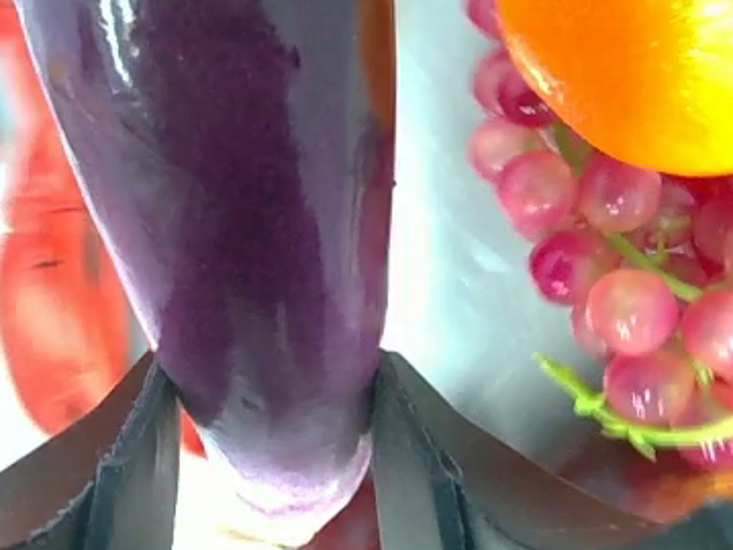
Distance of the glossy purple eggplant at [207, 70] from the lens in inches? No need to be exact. 3
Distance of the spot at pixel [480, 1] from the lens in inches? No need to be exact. 8
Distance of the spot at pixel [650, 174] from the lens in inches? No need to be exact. 7
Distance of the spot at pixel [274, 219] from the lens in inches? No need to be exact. 4
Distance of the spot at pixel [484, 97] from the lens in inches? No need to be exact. 8
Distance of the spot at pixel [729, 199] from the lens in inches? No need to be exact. 7
